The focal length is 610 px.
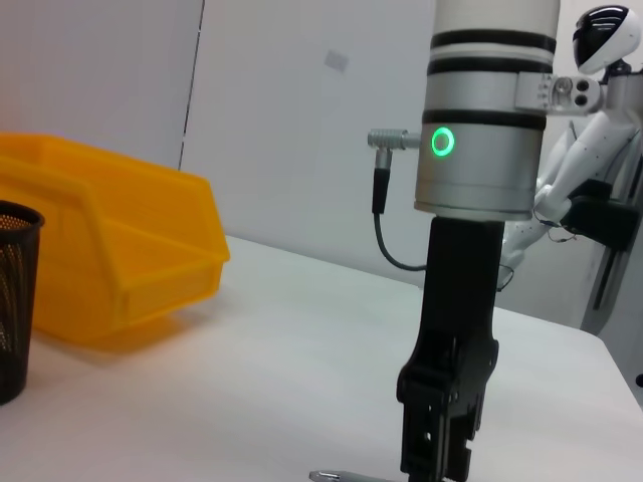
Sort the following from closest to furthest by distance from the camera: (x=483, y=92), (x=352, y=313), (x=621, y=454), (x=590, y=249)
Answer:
(x=483, y=92) < (x=621, y=454) < (x=352, y=313) < (x=590, y=249)

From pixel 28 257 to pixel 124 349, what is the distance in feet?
0.443

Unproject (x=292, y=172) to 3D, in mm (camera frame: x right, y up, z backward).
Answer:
(-30, 100, -854)

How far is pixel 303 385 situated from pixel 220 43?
556mm

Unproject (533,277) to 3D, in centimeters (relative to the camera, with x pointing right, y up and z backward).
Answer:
(82.7, -13.0, -232.1)

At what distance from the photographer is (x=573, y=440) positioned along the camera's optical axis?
464mm

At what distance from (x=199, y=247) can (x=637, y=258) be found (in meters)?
1.861

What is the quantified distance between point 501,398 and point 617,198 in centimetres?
176.3

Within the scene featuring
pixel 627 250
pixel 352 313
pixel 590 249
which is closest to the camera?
pixel 352 313

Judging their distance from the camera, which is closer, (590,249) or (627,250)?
(627,250)

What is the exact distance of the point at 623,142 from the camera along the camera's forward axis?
1830 mm

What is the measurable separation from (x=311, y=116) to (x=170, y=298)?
44.2 cm

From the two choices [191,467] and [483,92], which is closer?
[483,92]

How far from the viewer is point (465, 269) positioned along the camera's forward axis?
0.870 feet

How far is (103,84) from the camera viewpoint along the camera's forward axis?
682mm

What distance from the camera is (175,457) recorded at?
1.112 ft

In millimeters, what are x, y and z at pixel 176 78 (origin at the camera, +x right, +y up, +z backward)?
(-186, 221, -826)

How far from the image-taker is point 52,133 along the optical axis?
2.050 feet

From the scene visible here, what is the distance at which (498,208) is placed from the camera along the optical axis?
25.4cm

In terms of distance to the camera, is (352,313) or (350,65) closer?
(352,313)

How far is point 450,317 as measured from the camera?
0.270m

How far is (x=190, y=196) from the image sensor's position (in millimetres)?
527

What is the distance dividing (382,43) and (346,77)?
0.063 metres
